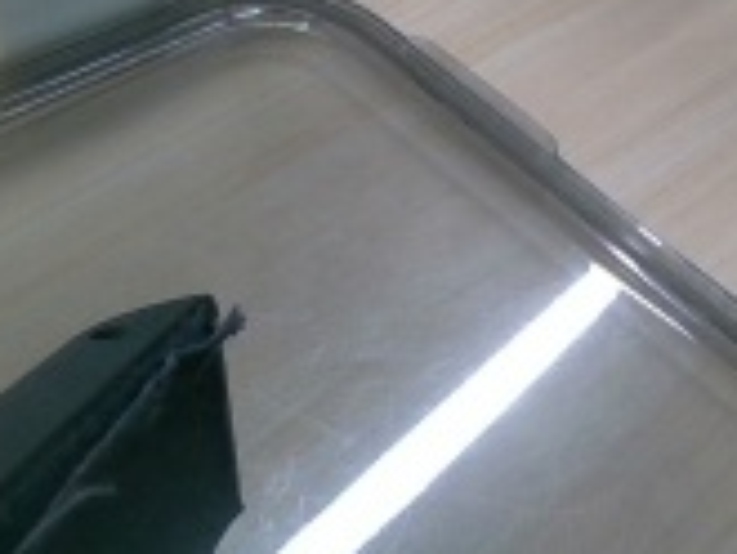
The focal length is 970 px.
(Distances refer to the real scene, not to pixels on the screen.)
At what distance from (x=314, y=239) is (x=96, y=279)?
0.036 metres

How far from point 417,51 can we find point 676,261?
72 millimetres

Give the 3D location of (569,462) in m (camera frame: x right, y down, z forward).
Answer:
(0.033, 0.030, 0.155)

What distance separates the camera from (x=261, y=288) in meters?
0.173

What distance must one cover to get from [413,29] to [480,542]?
119 mm

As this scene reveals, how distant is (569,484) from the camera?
5.99 inches

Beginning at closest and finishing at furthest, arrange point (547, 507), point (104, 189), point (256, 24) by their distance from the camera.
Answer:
point (547, 507) → point (104, 189) → point (256, 24)

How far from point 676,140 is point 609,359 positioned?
2.38 inches

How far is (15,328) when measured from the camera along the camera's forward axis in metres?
0.167

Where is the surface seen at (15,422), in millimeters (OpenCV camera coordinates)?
(-25, 10, 76)

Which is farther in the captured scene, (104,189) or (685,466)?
(104,189)

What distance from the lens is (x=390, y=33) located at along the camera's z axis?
0.210 meters

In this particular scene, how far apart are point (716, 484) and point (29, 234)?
12.3 centimetres

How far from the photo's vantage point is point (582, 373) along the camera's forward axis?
165mm

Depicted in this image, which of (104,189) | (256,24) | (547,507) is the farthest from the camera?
(256,24)

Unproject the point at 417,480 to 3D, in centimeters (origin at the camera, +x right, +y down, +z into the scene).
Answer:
(0.8, 3.2, 15.2)

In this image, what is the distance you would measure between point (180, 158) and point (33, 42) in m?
0.036

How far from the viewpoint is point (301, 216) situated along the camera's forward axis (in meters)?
0.183

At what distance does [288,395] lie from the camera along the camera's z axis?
160 mm

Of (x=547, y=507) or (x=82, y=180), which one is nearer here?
(x=547, y=507)

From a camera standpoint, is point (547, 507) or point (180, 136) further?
point (180, 136)

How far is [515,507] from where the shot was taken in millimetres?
150

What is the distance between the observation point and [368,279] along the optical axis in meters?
0.175
